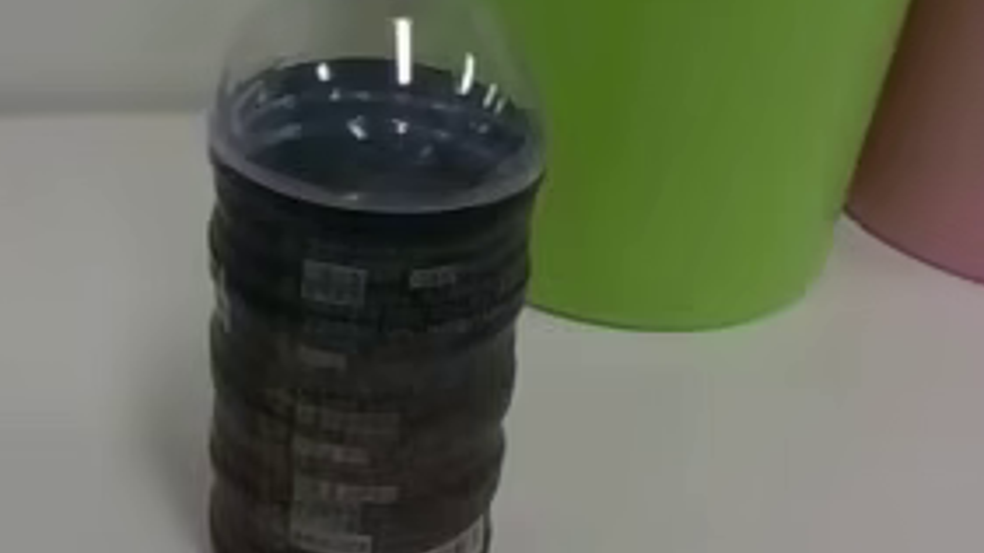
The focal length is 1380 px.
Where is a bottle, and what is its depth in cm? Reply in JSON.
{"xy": [372, 288], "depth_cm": 26.3}
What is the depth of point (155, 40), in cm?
54.3
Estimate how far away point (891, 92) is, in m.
0.490
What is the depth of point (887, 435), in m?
0.412
